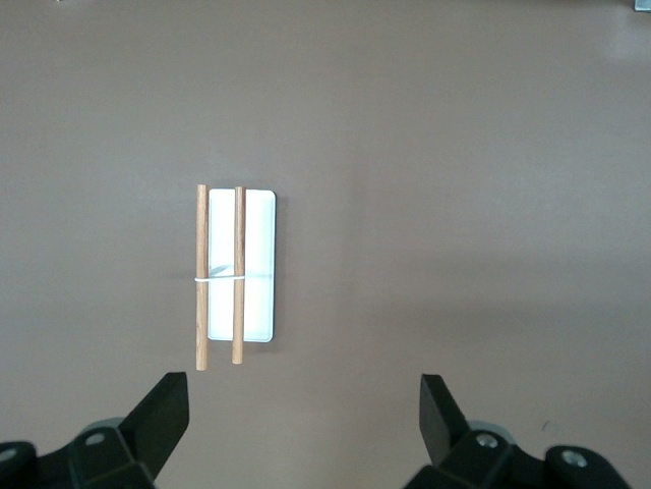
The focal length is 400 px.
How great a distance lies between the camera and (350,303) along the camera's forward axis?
0.62 metres

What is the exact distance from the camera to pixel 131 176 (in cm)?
62.3

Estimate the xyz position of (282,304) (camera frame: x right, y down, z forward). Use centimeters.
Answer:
(-7.4, 8.8, 62.9)

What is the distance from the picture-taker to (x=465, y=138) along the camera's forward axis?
60.3 centimetres

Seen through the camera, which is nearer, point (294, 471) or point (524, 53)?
point (524, 53)

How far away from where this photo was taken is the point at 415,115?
0.60 meters

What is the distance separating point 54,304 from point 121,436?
0.66 m

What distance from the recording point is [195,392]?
2.111 ft

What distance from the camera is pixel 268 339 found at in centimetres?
62.8

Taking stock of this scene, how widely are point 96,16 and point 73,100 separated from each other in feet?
0.44

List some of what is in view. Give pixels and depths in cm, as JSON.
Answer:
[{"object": "rack", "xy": [259, 265], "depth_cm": 62.0}]

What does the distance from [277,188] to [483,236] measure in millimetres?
330

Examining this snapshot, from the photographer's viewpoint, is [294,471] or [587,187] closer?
[587,187]

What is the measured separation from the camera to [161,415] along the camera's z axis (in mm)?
128

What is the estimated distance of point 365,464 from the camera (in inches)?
25.27

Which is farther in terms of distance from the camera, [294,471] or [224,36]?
[294,471]

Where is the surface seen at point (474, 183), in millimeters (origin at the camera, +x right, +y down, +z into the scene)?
(225, -100, 607)

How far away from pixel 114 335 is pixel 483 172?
2.116 ft
